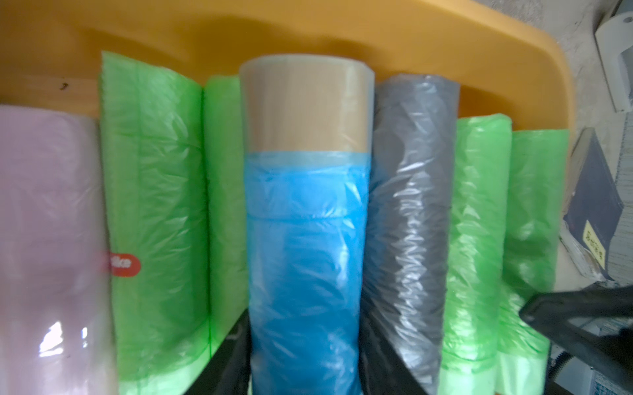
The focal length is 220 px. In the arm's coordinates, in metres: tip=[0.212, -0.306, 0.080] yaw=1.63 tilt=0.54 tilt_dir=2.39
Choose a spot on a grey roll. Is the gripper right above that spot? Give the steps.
Grey roll: at (410, 205)
Going straight down, the gripper lands at: (306, 316)
Gap right in the image ≈ 0.035 m
Gap up in the image ≈ 0.047 m
Image right, in the arm's axes = (cos(yaw), sin(yaw)) = (cos(1.63), sin(1.63)) = (-0.059, 0.998)
Image up, in the arm's axes = (-sin(yaw), cos(yaw)) = (-0.998, -0.059)
Move = gap right × image right + gap up × image up = 0.035 × (-0.059, 0.998) + 0.047 × (-0.998, -0.059) = (-0.049, 0.032) m
Goal = tip + move = (0.212, -0.306) + (-0.049, 0.032) = (0.163, -0.274) m
Length of the move = √((-0.049)² + 0.032²) = 0.059 m
Lined up (within 0.02 m)? 0.059 ≥ 0.02, so no
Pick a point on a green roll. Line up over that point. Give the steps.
Green roll: at (154, 191)
Going straight down, the gripper lands at: (306, 316)
Gap right in the image ≈ -0.056 m
Gap up in the image ≈ 0.051 m
Image right, in the arm's axes = (cos(yaw), sin(yaw)) = (cos(1.63), sin(1.63)) = (-0.059, 0.998)
Image up, in the arm's axes = (-sin(yaw), cos(yaw)) = (-0.998, -0.059)
Move = gap right × image right + gap up × image up = -0.056 × (-0.059, 0.998) + 0.051 × (-0.998, -0.059) = (-0.048, -0.059) m
Goal = tip + move = (0.212, -0.306) + (-0.048, -0.059) = (0.164, -0.365) m
Length of the move = √((-0.048)² + (-0.059)²) = 0.076 m
Lined up to begin with (within 0.02 m)? 0.076 ≥ 0.02, so no
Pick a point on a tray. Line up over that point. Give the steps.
Tray: at (342, 30)
Going straight down, the gripper lands at: (306, 316)
Gap right in the image ≈ 0.021 m
Gap up in the image ≈ 0.116 m
Image right, in the arm's axes = (cos(yaw), sin(yaw)) = (cos(1.63), sin(1.63)) = (-0.059, 0.998)
Image up, in the arm's axes = (-sin(yaw), cos(yaw)) = (-0.998, -0.059)
Move = gap right × image right + gap up × image up = 0.021 × (-0.059, 0.998) + 0.116 × (-0.998, -0.059) = (-0.117, 0.014) m
Goal = tip + move = (0.212, -0.306) + (-0.117, 0.014) = (0.095, -0.292) m
Length of the move = √((-0.117)² + 0.014²) = 0.118 m
Lined up to begin with (within 0.02 m)? 0.118 ≥ 0.02, so no
